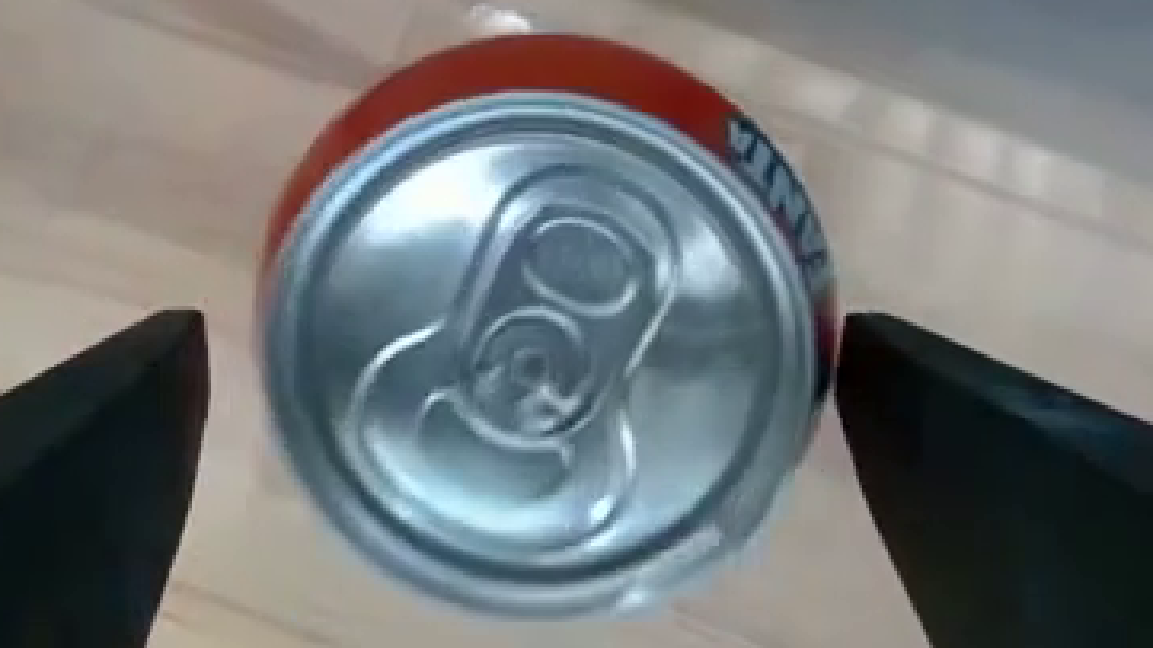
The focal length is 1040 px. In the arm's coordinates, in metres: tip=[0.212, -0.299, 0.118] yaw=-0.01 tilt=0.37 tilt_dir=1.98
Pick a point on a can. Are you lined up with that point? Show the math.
Can: pixel (550, 301)
Spot straight below the gripper: (526, 362)
Gap right in the picture ≈ 0.003 m
Gap up in the picture ≈ 0.008 m
Picture right, in the arm's axes = (cos(yaw), sin(yaw)) = (cos(-0.01), sin(-0.01)) = (1.000, -0.010)
Picture up, in the arm's axes = (-sin(yaw), cos(yaw)) = (0.010, 1.000)
Move = gap right × picture right + gap up × picture up = 0.003 × (1.000, -0.010) + 0.008 × (0.010, 1.000) = (0.003, 0.008) m
Goal = tip + move = (0.212, -0.299) + (0.003, 0.008) = (0.215, -0.291) m
Distance to move = √(0.003² + 0.008²) = 0.009 m
Lined up (within 0.02 m)? 0.009 < 0.02, so yes
